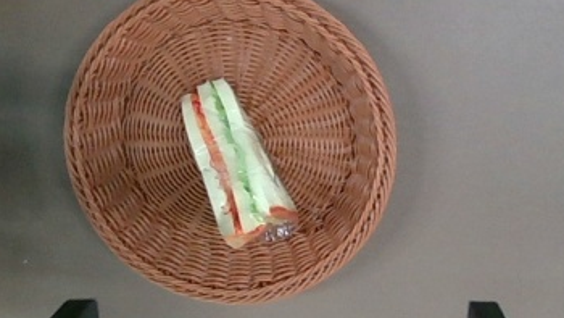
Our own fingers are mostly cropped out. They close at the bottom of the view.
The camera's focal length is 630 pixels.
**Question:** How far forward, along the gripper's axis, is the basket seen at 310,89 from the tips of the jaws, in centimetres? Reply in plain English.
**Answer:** Looks like 41.6 cm.

